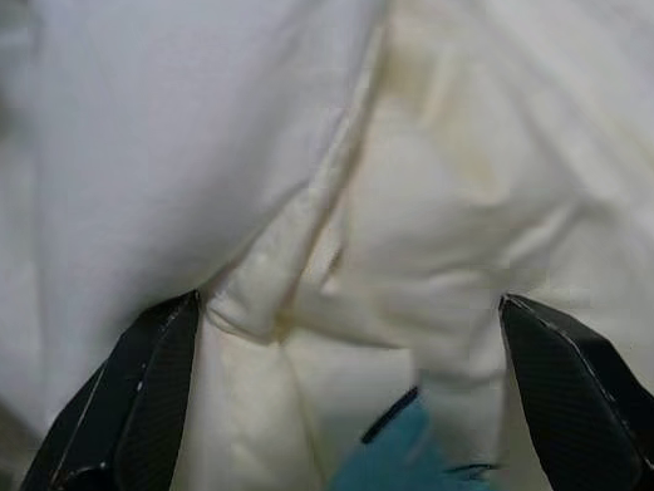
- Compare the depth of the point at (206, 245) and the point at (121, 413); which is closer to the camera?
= point at (121, 413)
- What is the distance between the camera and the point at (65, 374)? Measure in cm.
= 10
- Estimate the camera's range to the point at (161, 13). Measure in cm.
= 9
